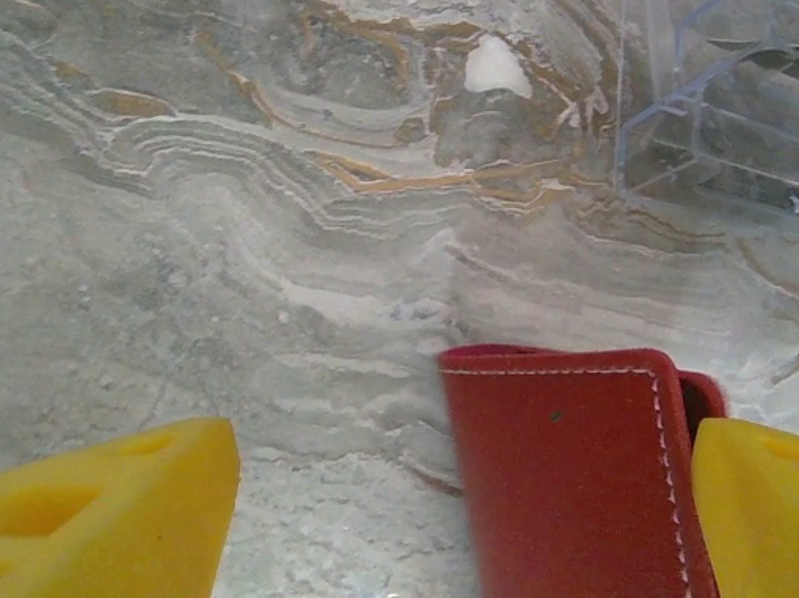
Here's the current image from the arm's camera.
Which way must you shift to be aligned with the red card holder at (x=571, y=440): left or right?
Answer:
right
